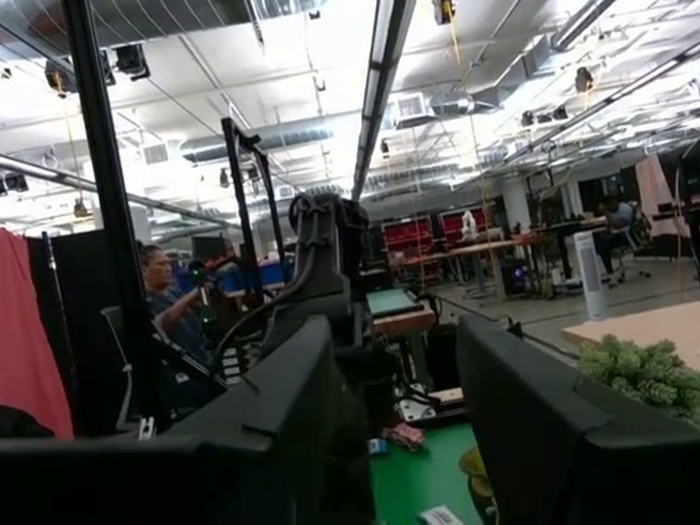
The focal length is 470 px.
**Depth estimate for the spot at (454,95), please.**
It's about 5.30 m away.

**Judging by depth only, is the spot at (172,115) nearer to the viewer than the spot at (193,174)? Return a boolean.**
True

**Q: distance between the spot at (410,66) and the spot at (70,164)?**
My estimate is 3.37 m.

